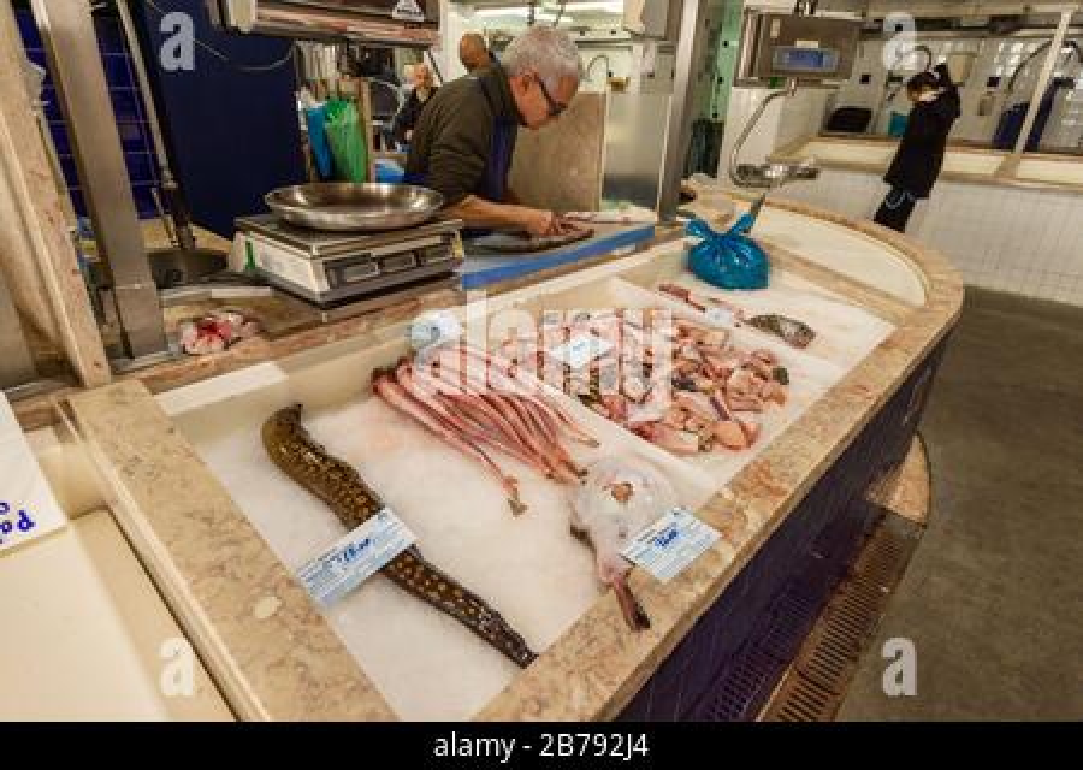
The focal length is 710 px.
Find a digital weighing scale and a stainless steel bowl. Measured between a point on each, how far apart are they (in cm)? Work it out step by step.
Digital weighing scale: pixel (345, 258), depth ≈ 113.6 cm
Stainless steel bowl: pixel (354, 205), depth ≈ 130.2 cm
Offset in the image plane ≈ 13.1 cm
Depth offset = 130.2 - 113.6 = 16.6 cm
Straight-line distance = √(offset in the image plane² + depth offset²) = √(13.1² + 16.6²) = 21.1 cm
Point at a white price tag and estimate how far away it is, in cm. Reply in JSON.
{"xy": [354, 557], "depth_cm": 86.4}
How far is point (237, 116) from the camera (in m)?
1.808
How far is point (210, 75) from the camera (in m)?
1.713
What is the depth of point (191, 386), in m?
1.064
